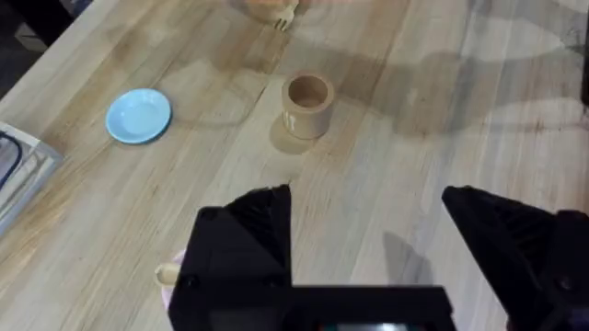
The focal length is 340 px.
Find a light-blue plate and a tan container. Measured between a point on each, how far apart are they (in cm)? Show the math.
Light-blue plate: pixel (140, 111), depth ≈ 42.4 cm
Tan container: pixel (307, 90), depth ≈ 38.9 cm
Offset across the image ≈ 21.1 cm
Depth offset = 42.4 − 38.9 = 3.5 cm
Total distance = √(offset across the image² + depth offset²) = √(21.1² + 3.5²) = 21.4 cm
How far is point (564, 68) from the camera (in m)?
0.445
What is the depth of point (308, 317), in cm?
8.9
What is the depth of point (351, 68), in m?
0.452
